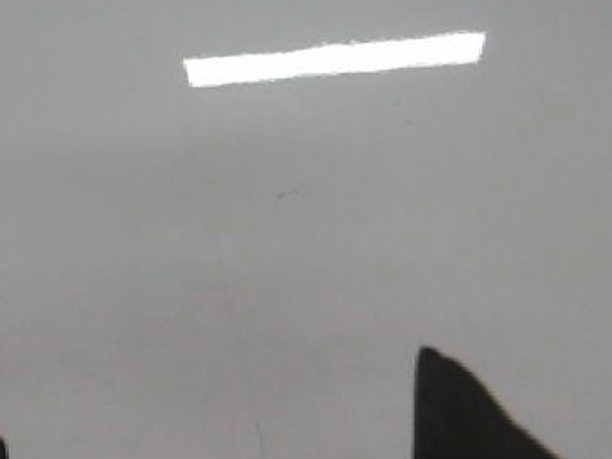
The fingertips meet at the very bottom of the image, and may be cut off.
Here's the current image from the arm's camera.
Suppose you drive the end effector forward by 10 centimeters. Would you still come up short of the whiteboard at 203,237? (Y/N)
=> Y.
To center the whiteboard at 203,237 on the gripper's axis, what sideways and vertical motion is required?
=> Left: 0.2 centimeters and down: 6.1 centimeters.
